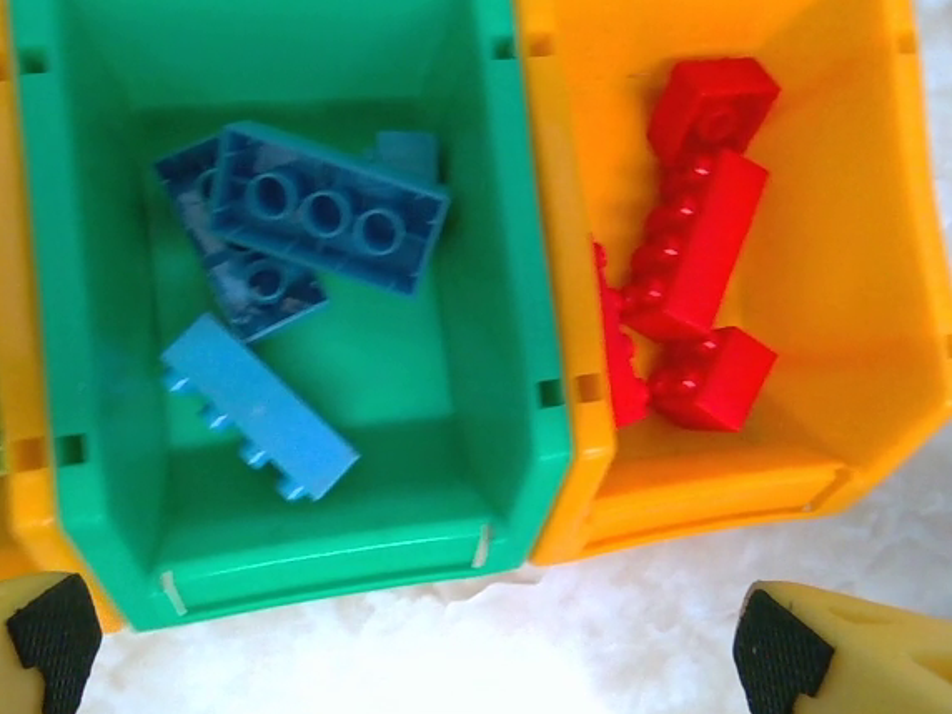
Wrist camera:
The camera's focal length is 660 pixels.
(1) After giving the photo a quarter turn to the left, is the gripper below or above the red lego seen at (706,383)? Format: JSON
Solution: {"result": "below"}
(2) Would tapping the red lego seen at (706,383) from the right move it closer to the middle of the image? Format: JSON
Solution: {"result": "yes"}
